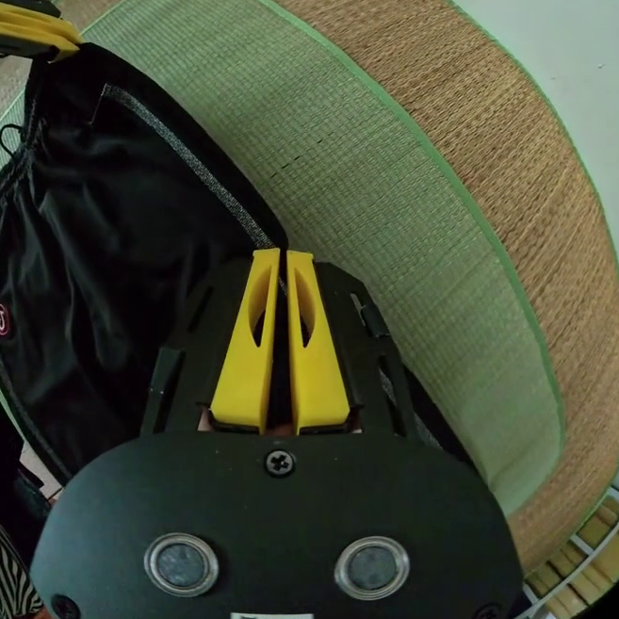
pixel (162, 241) camera range (cm) = 19.9
pixel (334, 246) depth estimate (cm) = 22.0
viewer distance to pixel (362, 203) (cm) = 21.7
pixel (196, 223) range from camera (cm) = 20.0
